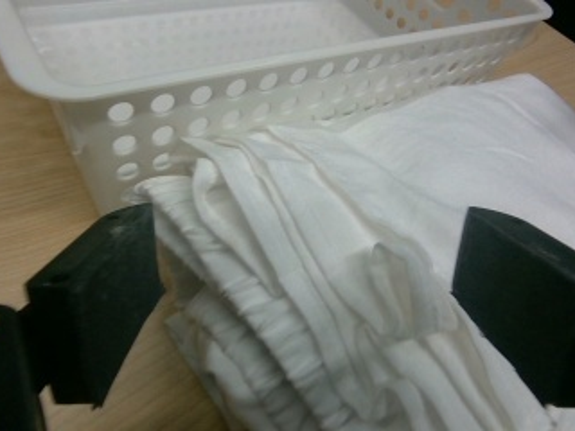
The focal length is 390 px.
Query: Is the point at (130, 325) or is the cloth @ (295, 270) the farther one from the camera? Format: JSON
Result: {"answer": "cloth @ (295, 270)"}
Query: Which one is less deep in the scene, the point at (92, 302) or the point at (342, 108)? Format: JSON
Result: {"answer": "point at (92, 302)"}
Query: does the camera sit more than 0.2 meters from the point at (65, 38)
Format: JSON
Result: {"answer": true}
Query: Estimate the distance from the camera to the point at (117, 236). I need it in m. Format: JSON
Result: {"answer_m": 0.079}
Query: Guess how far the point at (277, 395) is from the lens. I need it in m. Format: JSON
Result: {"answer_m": 0.116}
